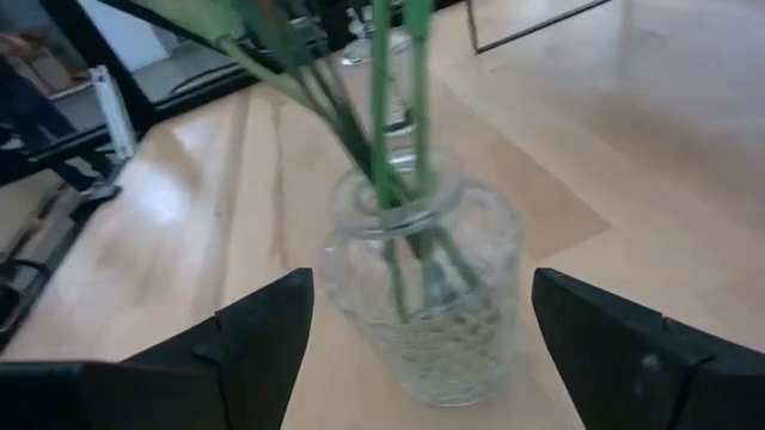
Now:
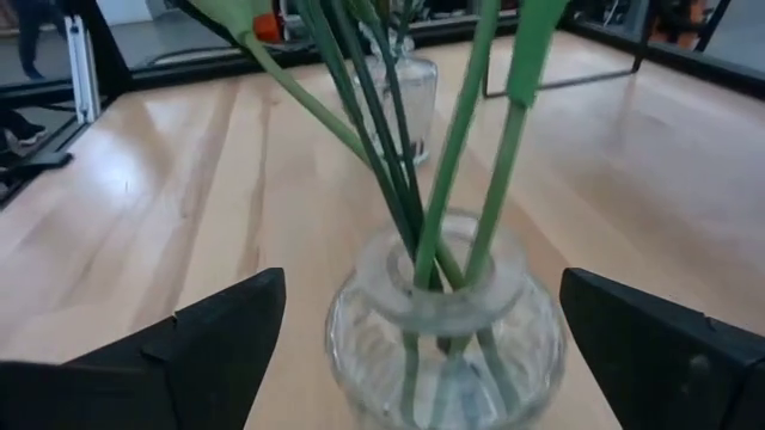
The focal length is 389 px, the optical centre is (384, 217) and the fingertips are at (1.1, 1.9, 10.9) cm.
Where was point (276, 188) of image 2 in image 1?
[293, 176]
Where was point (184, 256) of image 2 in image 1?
[224, 248]
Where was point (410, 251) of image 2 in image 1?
[372, 184]
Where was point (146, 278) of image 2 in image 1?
[196, 270]
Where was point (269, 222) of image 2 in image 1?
[290, 208]
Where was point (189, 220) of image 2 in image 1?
[223, 218]
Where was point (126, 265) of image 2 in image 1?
[177, 264]
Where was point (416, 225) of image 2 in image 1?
[368, 159]
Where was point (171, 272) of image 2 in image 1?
[215, 262]
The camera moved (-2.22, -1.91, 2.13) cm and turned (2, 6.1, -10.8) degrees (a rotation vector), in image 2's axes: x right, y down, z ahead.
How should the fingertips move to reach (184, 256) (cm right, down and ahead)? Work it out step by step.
In image 1: (224, 248)
Lens distortion: small
Without the rotation = (224, 248) rotated by (-2, -6.1, 10.8) degrees = (168, 227)
Disparity in y = 227 - 256 = -29 px
Pixels from centre = 227 - 217 = 10 px
Depth = (focal length · move down - pixels from centre · move ahead) / disparity = (389 · (-1.91) - 10 · 2.13) / (-29) = (-742.99 - 21.3) / (-29) = -764.29 / (-29) = 26.4 cm
Right of the camera ≈ -13.8 cm
Down from the camera ≈ 2.6 cm
From the fingertips = (right, down, depth) - fingertips = (-13.8, 2.6, 26.4) - (1.1, 1.9, 10.9) = (-14.9, 0.7, 15.5) cm
If I closed now, would that point be between the fingertips? no
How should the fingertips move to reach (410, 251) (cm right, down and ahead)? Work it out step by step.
In image 1: (372, 184)
Lens distortion: small
Without the rotation = (372, 184) rotated by (-2, -6.1, 10.8) degrees = (336, 192)
Disparity in x = 336 - 410 = -74 px
Pixels from centre = 336 - 384 = -48 px
Depth = (focal length · move right - pixels from centre · move ahead) / disparity = (389 · (-2.22) - (-48) · 2.13) / (-74) = (-863.58 - (-102.24)) / (-74) = -761.34 / (-74) = 10.3 cm
Right of the camera = (x - centre x) · depth / focal length = (410 - 384) · 10.3 / 389 = 0.7 cm
Down from the camera = (y - centre y) · depth / focal length = (251 - 217) · 10.3 / 389 = 0.9 cm
From the fingertips = (right, down, depth) - fingertips = (0.7, 0.9, 10.3) - (1.1, 1.9, 10.9) = (-0.4, -1.0, -0.6) cm
If I closed now, would that point be between the fingertips? maybe
